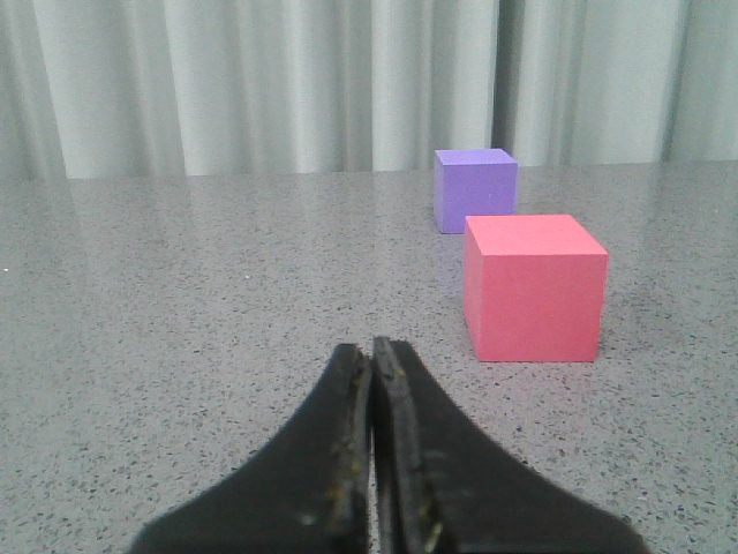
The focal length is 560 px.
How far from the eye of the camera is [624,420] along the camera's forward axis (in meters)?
0.251

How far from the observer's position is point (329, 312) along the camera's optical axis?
35.3 centimetres

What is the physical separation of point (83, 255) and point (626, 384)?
15.80 inches

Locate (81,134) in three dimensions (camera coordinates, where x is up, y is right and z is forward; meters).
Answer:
(0.139, -0.344, 0.680)

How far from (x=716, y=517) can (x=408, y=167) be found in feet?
1.840

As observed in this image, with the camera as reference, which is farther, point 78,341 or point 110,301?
point 110,301

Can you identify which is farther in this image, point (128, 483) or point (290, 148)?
point (290, 148)

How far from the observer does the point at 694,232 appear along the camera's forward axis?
0.470 m

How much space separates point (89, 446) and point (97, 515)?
43 millimetres

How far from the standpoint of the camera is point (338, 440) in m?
0.080

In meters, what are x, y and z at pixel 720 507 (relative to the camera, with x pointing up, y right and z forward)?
(-0.092, 0.126, 0.205)

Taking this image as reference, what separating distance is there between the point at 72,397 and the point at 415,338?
0.178 meters

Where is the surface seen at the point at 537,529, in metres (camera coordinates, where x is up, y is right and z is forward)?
(-0.029, 0.017, 0.059)

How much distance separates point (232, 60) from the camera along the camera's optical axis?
683 millimetres

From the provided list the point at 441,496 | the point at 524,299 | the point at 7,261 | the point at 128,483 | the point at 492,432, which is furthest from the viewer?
the point at 7,261

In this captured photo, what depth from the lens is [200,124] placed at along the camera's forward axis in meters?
0.683

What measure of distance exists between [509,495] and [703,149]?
80.6 centimetres

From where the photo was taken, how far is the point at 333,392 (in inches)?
3.78

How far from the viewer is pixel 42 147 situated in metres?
0.712

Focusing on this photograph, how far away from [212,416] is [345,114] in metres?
0.519

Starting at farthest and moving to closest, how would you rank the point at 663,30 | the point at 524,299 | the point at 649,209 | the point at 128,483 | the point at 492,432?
1. the point at 663,30
2. the point at 649,209
3. the point at 524,299
4. the point at 492,432
5. the point at 128,483

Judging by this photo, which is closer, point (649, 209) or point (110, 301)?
point (110, 301)

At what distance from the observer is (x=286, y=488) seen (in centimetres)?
6.7
